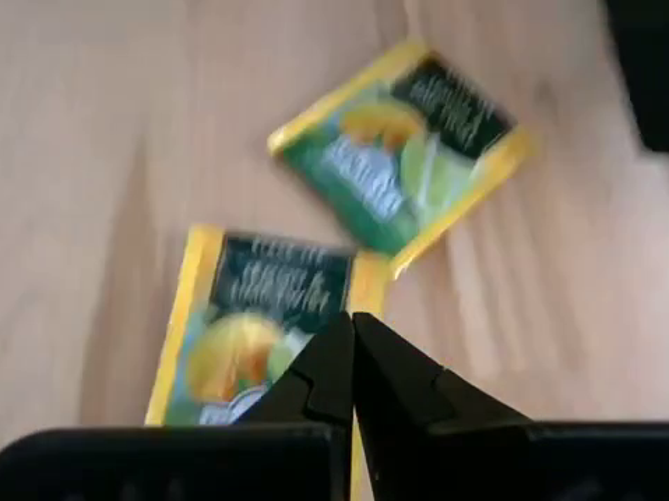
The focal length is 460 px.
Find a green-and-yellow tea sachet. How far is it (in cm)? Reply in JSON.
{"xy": [404, 145], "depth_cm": 16.1}
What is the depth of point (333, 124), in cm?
16.4
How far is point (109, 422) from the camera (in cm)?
13.4
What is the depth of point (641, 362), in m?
0.145
